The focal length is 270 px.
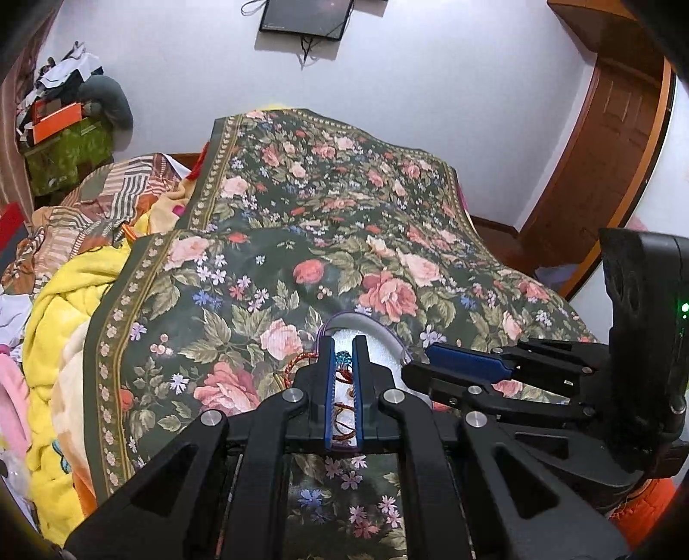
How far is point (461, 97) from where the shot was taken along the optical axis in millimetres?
1215

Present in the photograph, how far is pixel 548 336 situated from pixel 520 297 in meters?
0.084

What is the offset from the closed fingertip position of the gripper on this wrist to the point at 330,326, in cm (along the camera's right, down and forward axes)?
(-1.1, 0.0, 5.4)

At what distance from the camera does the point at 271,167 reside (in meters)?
0.504

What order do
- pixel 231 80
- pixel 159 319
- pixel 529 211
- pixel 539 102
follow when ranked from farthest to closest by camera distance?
pixel 529 211 → pixel 539 102 → pixel 231 80 → pixel 159 319

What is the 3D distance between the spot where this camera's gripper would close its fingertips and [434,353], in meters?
0.066

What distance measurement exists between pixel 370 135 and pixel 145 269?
72.3 centimetres

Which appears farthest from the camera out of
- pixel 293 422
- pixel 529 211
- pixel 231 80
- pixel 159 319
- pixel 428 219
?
pixel 529 211

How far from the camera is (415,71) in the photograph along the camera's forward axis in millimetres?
1089

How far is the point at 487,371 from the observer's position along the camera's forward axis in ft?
0.439

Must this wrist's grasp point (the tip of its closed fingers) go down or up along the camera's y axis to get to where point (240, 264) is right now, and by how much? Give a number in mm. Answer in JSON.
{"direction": "up", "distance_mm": 47}

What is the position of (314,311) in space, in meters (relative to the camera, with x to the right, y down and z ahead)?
(-0.027, 0.029, 0.226)

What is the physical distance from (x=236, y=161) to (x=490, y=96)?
164.7 cm

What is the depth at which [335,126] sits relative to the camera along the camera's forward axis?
69.2 cm

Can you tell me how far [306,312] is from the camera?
225mm

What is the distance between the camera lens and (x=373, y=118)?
4.223 ft

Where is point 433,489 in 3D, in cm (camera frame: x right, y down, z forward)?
(1.9, 4.7, 4.2)

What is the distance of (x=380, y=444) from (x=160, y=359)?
0.564 ft

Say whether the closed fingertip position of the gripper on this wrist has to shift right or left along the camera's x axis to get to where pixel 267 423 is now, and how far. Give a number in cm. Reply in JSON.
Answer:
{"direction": "left", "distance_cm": 2.2}

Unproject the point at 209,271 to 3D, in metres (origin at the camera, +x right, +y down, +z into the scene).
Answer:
(-0.126, -0.006, 0.222)

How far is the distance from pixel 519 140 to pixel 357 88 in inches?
49.71

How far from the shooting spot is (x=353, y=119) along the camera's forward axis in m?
1.280

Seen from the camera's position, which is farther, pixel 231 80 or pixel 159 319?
pixel 231 80

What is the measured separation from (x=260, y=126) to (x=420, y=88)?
3.759ft

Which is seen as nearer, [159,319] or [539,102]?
[159,319]

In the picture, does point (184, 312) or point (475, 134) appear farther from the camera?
point (475, 134)

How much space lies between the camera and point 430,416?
0.220 feet
